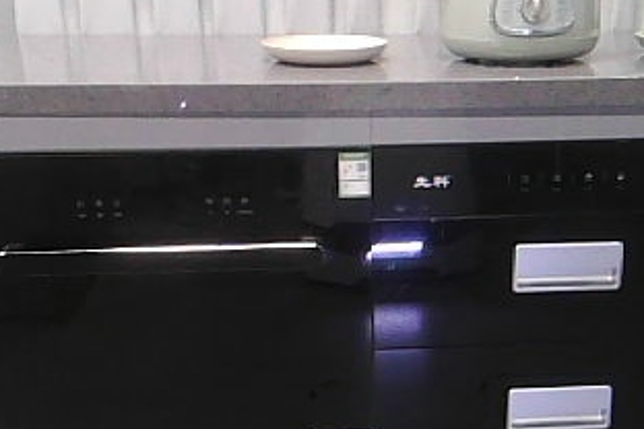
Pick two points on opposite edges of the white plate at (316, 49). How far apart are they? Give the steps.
Physical size ≈ 17.3 cm
Edges: (267, 49), (382, 49)
Size in the image = 382 - 267 = 115 px
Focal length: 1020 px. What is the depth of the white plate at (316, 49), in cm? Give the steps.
Depth = focal length × physical size / size in the image = 1020 × 17.3 / 115 = 153.4 cm
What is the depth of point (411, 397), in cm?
157.5
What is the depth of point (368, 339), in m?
1.53
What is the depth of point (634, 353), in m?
1.59
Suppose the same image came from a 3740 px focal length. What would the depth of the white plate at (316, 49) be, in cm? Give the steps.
Depth = focal length × physical size / size in the image = 3740 × 17.3 / 115 = 562.6 cm
